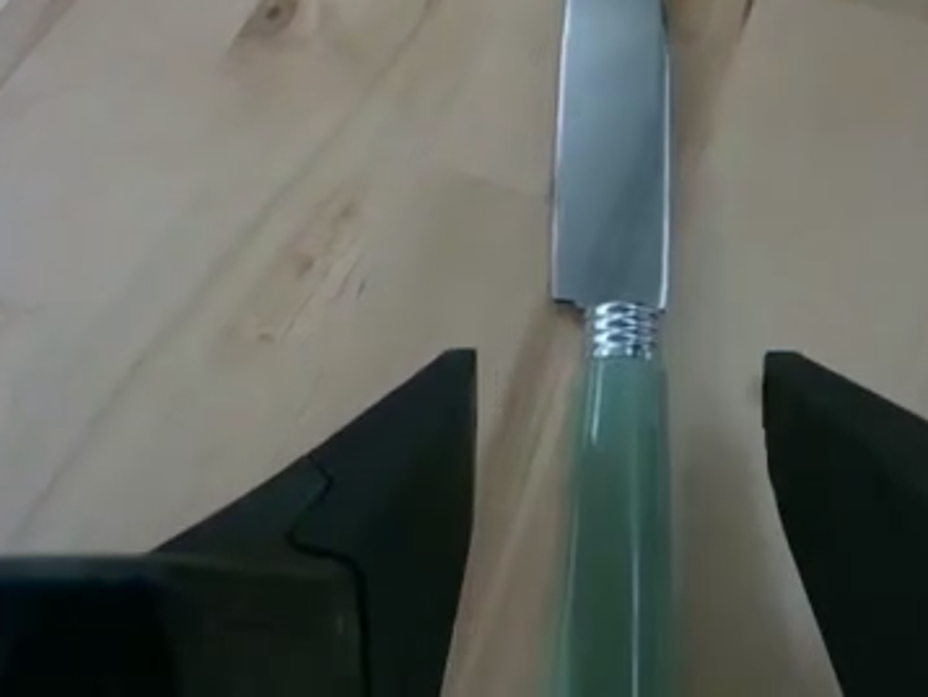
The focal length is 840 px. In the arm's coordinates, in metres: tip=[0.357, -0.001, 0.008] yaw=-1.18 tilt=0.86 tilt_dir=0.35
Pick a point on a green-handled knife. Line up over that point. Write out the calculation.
Green-handled knife: pixel (618, 257)
Where the gripper would land: (612, 415)
Offset right in the picture ≈ 0.001 m
Offset up in the picture ≈ 0.026 m
Picture right, in the arm's axes = (cos(yaw), sin(yaw)) = (cos(-1.18), sin(-1.18)) = (0.381, -0.925)
Picture up, in the arm's axes = (-sin(yaw), cos(yaw)) = (0.925, 0.381)
Move = offset right * picture right + offset up * picture up = 0.001 * (0.381, -0.925) + 0.026 * (0.925, 0.381) = (0.024, 0.009) m
Target = tip + move = (0.357, -0.001) + (0.024, 0.009) = (0.381, 0.008) m
Length of the move = sqrt(0.024^2 + 0.009^2) = 0.026 m
Lined up before the move (within 0.02 m)? 0.026 >= 0.02, so no
